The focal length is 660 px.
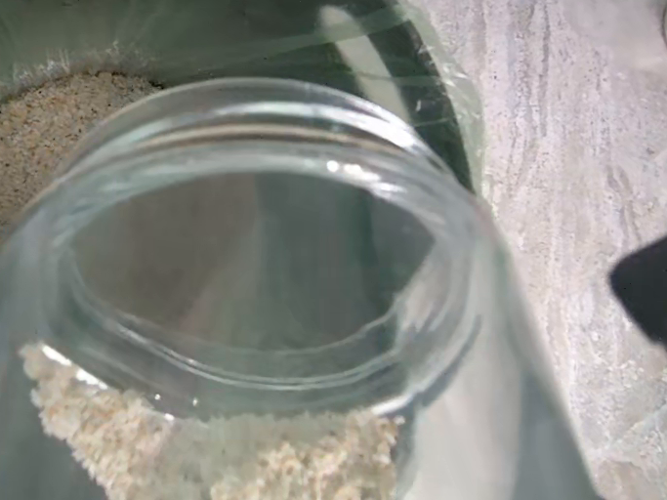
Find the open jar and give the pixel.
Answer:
[497, 462]

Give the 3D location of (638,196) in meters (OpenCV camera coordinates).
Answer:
(0.230, -0.043, 0.543)

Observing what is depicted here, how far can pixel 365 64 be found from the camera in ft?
0.69

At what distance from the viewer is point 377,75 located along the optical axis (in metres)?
0.21

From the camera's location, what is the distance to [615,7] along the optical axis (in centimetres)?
53.4

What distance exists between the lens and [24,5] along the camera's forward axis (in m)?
0.23

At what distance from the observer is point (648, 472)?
54.4cm

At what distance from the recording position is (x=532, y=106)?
50.7 centimetres

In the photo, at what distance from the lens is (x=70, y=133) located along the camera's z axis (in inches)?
13.33

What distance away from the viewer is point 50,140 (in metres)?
0.34

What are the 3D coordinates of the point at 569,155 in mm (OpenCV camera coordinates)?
(174, -70, 520)
